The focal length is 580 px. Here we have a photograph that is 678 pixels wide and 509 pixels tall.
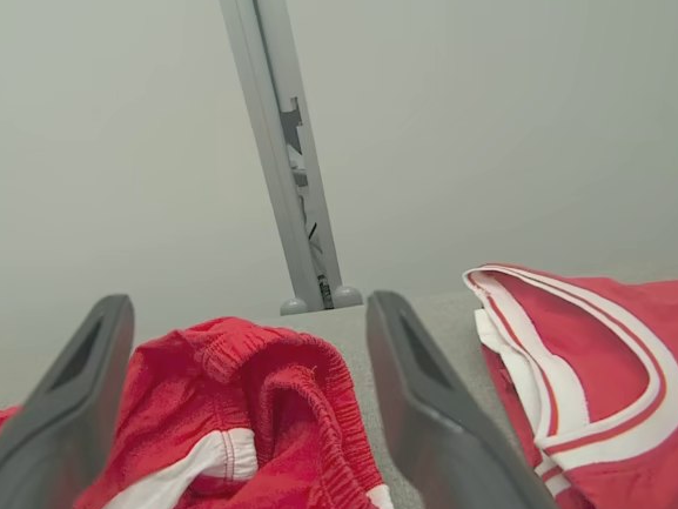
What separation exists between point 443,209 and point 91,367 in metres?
0.690

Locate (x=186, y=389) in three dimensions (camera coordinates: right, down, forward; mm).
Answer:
(-74, 66, 272)

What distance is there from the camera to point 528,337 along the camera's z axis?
336mm

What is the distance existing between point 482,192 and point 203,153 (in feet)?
1.134

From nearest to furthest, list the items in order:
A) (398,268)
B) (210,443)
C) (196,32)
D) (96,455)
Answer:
(96,455)
(210,443)
(196,32)
(398,268)

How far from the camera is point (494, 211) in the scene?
74.6 centimetres

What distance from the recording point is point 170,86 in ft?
2.242

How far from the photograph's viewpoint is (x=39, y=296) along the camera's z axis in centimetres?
78.5

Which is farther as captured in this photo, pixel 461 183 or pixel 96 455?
pixel 461 183

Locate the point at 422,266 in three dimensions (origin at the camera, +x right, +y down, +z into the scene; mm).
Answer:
(105, 16, 778)

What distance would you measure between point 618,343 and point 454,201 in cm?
44.7

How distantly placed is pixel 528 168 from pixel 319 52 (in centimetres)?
28.2

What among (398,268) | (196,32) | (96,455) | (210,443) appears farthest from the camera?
(398,268)

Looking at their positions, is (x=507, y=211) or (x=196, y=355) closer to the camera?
(x=196, y=355)

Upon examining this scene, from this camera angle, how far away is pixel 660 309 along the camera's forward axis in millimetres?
323

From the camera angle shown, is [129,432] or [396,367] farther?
[129,432]

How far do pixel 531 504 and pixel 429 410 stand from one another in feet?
0.055

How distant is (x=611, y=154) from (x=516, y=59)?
0.158 metres

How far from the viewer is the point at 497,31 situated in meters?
0.668

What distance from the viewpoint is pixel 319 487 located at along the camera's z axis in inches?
9.19

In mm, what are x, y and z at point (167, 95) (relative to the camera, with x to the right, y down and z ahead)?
(-211, -196, 688)

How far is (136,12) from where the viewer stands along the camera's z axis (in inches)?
25.67

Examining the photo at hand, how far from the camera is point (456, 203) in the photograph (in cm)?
74.5
